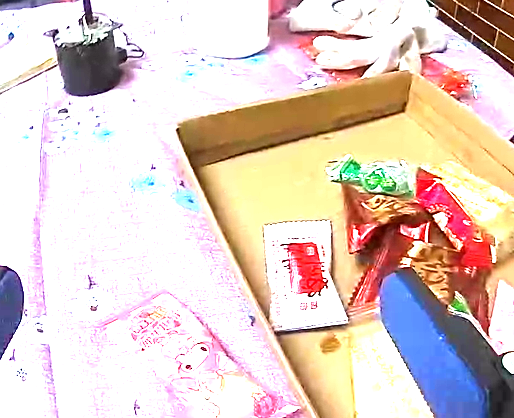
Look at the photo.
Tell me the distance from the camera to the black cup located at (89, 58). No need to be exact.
Approximately 35 centimeters
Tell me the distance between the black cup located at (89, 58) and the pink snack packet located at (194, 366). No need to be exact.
Approximately 29 centimeters
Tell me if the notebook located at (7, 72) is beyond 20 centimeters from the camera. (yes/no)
Yes
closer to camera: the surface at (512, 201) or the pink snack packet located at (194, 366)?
The pink snack packet located at (194, 366)
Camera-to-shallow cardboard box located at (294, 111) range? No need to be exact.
Approximately 31 centimeters
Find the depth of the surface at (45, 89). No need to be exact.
Approximately 38 centimeters
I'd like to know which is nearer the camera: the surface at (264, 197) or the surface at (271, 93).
The surface at (264, 197)
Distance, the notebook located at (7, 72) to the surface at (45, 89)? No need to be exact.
Approximately 7 centimeters
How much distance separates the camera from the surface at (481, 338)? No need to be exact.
Approximately 8 centimeters
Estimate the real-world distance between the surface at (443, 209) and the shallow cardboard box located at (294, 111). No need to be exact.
Approximately 13 centimeters
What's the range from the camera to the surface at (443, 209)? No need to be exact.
Approximately 23 centimeters
